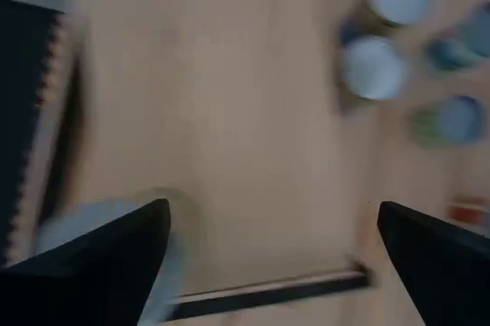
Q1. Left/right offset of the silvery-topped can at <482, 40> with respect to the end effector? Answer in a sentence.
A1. I need to move sideways to line up with the silvery-topped can at <482, 40>, and the move is 25.3 cm right.

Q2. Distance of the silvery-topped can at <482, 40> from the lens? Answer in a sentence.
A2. The depth at the silvery-topped can at <482, 40> is 33.7 cm.

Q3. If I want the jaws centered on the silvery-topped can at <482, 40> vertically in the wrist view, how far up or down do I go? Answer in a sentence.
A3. In the gripper's frame, the silvery-topped can at <482, 40> sits relative to its pointing line, up or down, at 7.8 cm up.

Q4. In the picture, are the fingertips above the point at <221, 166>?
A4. No.

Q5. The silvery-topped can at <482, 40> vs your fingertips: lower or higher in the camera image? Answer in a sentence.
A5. In the camera image, the silvery-topped can at <482, 40> appears higher than the fingertips.

